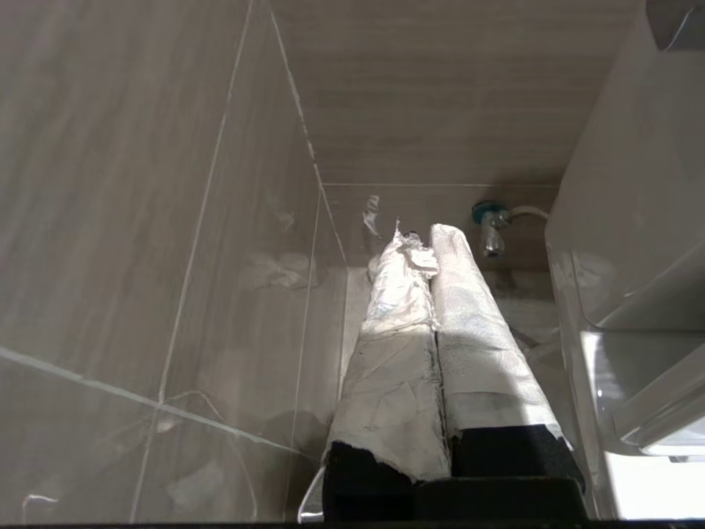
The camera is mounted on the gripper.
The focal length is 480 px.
Out of pixel (x=266, y=59) and pixel (x=123, y=360), closest to the camera is pixel (x=123, y=360).
In this image, the depth of pixel (x=380, y=219) is roughly 76.2 cm.
Measured from the camera, the farther of pixel (x=367, y=42) and pixel (x=92, y=342) is pixel (x=367, y=42).
Pixel (x=266, y=59) and pixel (x=380, y=219) are 36.9 cm apart.
